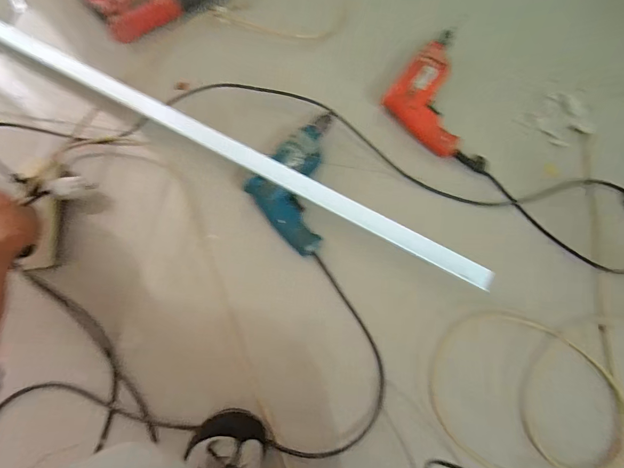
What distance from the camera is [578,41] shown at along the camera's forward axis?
86.2cm

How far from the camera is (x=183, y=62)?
0.648 metres

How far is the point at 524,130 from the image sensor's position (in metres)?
0.685

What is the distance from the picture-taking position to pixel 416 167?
0.643m

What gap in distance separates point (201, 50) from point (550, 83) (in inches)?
27.94

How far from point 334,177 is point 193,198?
10.41 inches

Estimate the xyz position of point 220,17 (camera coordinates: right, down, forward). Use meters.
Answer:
(-0.192, -0.452, 0.670)

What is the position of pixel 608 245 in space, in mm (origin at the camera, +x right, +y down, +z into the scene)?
(559, 23, 604)

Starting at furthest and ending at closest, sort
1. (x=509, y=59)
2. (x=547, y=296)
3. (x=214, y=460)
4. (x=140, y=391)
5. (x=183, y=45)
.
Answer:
(x=509, y=59), (x=183, y=45), (x=547, y=296), (x=140, y=391), (x=214, y=460)

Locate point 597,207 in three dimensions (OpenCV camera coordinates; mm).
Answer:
(535, -50, 602)

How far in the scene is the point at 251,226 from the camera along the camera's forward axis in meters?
0.552

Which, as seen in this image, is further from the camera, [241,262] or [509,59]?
[509,59]

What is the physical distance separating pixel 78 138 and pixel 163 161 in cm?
15.2

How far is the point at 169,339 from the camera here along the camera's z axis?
0.524 m

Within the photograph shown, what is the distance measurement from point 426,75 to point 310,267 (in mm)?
417

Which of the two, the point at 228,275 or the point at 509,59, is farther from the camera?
the point at 509,59

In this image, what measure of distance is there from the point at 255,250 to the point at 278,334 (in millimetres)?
144

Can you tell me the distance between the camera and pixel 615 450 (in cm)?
50.2

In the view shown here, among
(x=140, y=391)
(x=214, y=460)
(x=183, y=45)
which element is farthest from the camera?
(x=183, y=45)

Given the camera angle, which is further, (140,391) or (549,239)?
(549,239)

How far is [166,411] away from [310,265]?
31.2 centimetres

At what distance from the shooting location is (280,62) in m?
0.643

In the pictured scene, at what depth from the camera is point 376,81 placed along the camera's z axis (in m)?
0.632
